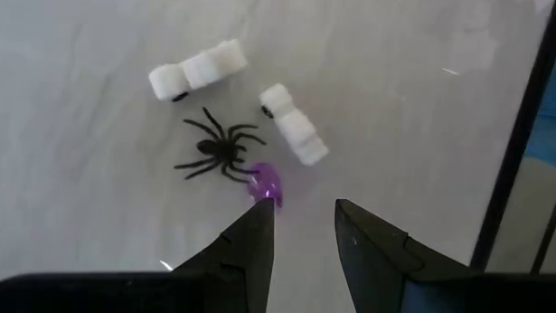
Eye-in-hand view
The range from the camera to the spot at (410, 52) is 5.4 inches.
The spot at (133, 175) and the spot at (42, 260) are 1.8 inches apart.
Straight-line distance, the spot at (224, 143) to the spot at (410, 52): 3.8 inches.
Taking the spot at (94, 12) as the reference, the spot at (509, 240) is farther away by 3.3 inches.
